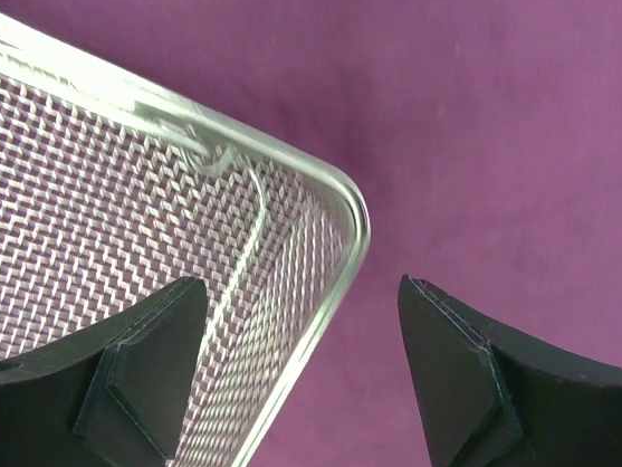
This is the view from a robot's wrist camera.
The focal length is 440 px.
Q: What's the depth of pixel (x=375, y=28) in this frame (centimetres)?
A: 19.9 centimetres
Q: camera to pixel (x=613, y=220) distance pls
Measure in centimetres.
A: 27.4 centimetres
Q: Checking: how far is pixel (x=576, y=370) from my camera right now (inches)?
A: 2.7 inches
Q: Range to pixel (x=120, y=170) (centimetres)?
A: 19.3 centimetres
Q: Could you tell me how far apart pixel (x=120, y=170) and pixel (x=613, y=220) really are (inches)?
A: 11.2 inches
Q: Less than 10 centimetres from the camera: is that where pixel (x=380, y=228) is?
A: no
